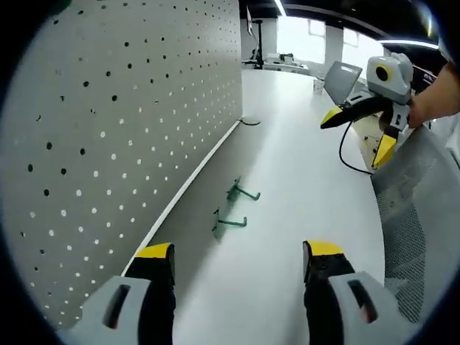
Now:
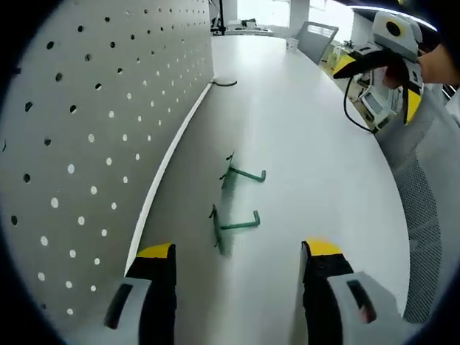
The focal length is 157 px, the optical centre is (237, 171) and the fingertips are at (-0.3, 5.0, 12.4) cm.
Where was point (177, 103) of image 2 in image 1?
[199, 131]
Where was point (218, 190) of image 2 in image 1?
[224, 199]
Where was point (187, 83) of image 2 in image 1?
[210, 115]
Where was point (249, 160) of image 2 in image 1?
[251, 183]
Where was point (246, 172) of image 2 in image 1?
[246, 191]
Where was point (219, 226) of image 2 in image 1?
[217, 219]
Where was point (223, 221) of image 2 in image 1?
[221, 218]
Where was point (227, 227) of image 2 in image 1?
[223, 221]
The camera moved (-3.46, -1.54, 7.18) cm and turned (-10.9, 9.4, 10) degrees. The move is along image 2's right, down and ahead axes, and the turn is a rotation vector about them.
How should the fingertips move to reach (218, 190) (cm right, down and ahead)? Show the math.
Match in image 1: (224, 199)
Lens distortion: small
Without the rotation = (224, 199) rotated by (10.9, -9.4, -10) degrees = (201, 173)
Shift in x = 201 - 218 = -17 px
Pixels from centre = 201 - 237 = -36 px
Depth = (focal length * move right - pixels from centre * move ahead) / shift = (157 * (-3.46) - (-36) * 7.18) / (-17) = (-543.22 - (-258.48)) / (-17) = -284.74 / (-17) = 16.7 cm
Right of the camera = (x - centre x) * depth / focal length = (218 - 237) * 16.7 / 157 = -2.0 cm
Down from the camera = (y - centre y) * depth / focal length = (190 - 171) * 16.7 / 157 = 2.0 cm
Offset = (right, down, depth) - fingertips = (-2.0, 2.0, 16.7) - (-0.3, 5.0, 12.4) = (-1.7, -3.0, 4.3) cm
Would closing now pinch that exact spot? no
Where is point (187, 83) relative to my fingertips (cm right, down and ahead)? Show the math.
Match in image 1: (210, 115)
Lens distortion: too large to triangulate
Estimated depth ≈ 20.4 cm
Right of the camera ≈ -7.7 cm
Down from the camera ≈ -13.5 cm
Offset = (right, down, depth) - fingertips = (-7.7, -13.5, 20.4) - (-0.3, 5.0, 12.4) = (-7.4, -18.5, 8.0) cm
Would closing now pinch that exact spot? no
